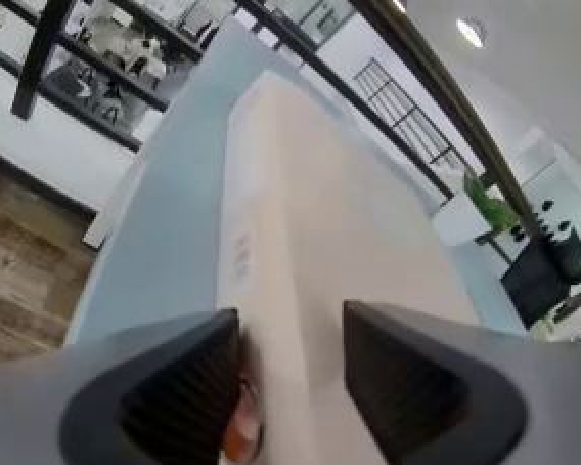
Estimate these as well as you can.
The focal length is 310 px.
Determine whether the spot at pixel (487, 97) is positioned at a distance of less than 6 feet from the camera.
no

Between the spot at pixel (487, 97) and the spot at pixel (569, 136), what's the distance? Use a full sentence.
The straight-line distance between the spot at pixel (487, 97) and the spot at pixel (569, 136) is 5.3 feet.

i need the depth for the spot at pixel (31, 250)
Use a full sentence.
Along the camera's viewing axis, the spot at pixel (31, 250) is 2.3 feet out.

